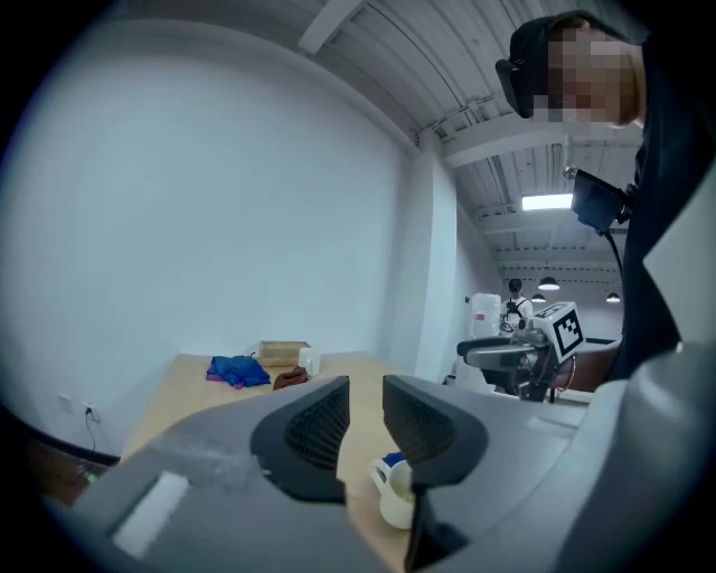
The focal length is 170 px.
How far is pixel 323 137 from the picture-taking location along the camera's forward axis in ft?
2.636

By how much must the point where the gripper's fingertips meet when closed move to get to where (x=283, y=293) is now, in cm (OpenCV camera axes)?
(-36.9, -2.7, 65.6)

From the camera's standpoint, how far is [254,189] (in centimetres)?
63.8

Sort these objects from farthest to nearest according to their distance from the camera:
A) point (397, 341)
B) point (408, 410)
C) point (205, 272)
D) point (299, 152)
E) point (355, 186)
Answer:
1. point (397, 341)
2. point (355, 186)
3. point (299, 152)
4. point (205, 272)
5. point (408, 410)

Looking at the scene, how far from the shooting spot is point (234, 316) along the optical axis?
0.635 meters

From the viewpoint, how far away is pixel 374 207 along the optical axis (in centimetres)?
108.8

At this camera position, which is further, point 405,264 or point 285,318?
point 405,264

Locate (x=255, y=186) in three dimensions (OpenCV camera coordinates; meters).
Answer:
(-0.478, -0.471, 0.638)

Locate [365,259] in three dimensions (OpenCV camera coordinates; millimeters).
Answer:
(39, -186, 1065)

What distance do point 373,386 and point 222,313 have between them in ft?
2.284

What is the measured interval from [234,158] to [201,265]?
0.511 m

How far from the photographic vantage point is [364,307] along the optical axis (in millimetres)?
1085

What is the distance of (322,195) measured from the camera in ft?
2.770

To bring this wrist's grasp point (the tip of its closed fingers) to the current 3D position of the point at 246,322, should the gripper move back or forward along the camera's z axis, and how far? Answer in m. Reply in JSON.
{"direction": "forward", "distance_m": 0.557}

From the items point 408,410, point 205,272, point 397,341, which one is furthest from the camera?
point 397,341

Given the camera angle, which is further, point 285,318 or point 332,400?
point 285,318

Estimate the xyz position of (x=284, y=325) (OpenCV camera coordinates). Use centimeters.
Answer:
(-36.3, 18.1, 77.5)

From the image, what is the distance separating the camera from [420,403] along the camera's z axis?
0.226 feet

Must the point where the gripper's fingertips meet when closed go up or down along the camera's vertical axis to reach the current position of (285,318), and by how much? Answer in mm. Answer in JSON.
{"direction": "down", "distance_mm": 94}

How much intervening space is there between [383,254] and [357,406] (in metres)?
0.956

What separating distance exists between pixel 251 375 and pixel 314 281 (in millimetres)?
528

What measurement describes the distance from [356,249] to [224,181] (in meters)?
0.774

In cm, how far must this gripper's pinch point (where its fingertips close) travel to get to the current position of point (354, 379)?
61.2

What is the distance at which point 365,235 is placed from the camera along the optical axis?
1053 mm

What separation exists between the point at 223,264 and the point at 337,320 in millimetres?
643

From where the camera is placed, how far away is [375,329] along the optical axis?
1.165 metres
